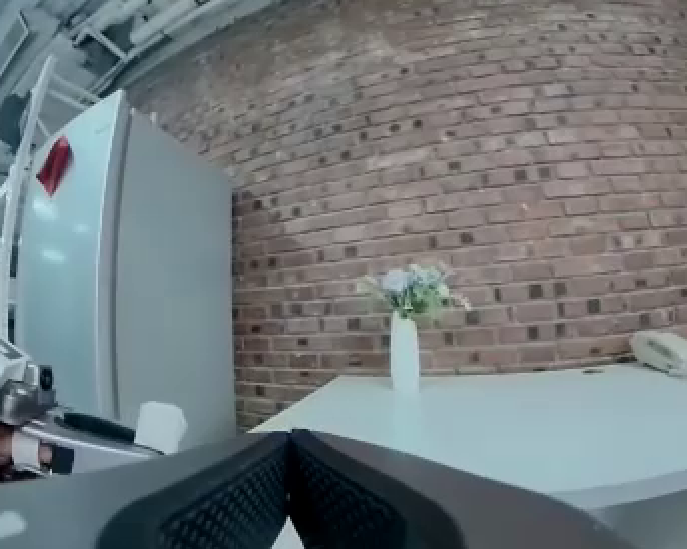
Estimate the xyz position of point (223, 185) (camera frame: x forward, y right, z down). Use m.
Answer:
(1.044, -0.437, -0.338)

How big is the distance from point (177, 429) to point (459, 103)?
1163 mm

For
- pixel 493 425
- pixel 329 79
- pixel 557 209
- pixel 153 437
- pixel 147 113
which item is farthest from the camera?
pixel 147 113

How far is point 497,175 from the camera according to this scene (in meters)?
0.901

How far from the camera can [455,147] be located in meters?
0.946

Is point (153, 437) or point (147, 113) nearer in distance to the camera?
point (153, 437)

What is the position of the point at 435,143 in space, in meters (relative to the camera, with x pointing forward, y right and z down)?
(0.966, 0.311, -0.432)

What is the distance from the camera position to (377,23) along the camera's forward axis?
107.5 cm

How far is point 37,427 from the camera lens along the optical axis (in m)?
0.119

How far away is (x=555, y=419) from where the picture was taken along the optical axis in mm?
449

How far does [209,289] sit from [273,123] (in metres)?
0.734

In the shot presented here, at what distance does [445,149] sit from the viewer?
37.62 inches

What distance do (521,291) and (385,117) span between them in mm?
724

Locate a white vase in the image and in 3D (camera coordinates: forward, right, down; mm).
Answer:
[403,351], at (745, 153, 191)

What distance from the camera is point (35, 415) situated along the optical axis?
130 millimetres

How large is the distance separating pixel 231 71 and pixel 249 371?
1403mm

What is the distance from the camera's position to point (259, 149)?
116.0 centimetres

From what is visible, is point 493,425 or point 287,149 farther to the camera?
point 287,149
